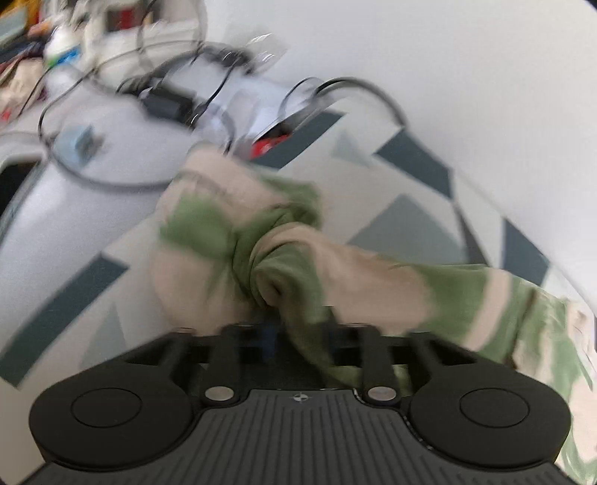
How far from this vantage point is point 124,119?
0.24m

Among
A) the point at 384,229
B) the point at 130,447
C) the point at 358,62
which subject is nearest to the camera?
the point at 130,447

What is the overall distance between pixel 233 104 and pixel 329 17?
182 mm

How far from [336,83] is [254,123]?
132 millimetres

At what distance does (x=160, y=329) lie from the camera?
15.8 centimetres

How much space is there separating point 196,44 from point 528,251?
579mm

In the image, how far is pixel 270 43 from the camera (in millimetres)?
338

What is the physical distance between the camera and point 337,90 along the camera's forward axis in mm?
336

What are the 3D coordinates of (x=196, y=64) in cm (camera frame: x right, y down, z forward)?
(-15.4, -27.4, 33.4)

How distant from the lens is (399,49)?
0.856 ft

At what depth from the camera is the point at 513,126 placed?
0.23 metres

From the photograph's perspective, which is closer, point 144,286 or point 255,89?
point 144,286

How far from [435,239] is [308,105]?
226 mm

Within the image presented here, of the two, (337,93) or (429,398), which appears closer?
(429,398)

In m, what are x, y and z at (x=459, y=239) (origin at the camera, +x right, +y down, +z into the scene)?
(0.163, -0.007, 0.250)

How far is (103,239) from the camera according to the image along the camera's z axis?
0.551 ft

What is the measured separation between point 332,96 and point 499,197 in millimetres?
261

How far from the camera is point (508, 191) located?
277mm

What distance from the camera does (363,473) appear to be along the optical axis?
0.119ft

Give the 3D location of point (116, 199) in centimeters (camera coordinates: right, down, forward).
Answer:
(-14.5, -3.8, 18.6)

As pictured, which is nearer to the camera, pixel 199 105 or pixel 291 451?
pixel 291 451

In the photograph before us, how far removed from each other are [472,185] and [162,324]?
1.208 feet

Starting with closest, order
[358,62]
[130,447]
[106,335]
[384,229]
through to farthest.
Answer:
[130,447] < [106,335] < [384,229] < [358,62]
